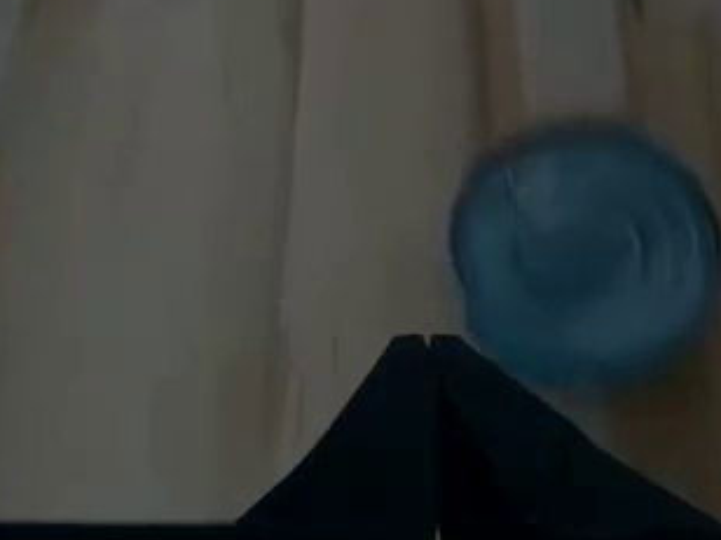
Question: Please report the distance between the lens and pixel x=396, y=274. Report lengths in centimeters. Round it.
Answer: 28

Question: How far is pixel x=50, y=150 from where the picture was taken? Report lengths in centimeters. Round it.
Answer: 32

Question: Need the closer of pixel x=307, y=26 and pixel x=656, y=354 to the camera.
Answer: pixel x=656, y=354

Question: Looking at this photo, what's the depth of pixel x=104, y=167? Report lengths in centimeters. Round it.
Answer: 31

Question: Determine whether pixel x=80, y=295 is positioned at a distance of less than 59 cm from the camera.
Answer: Yep.

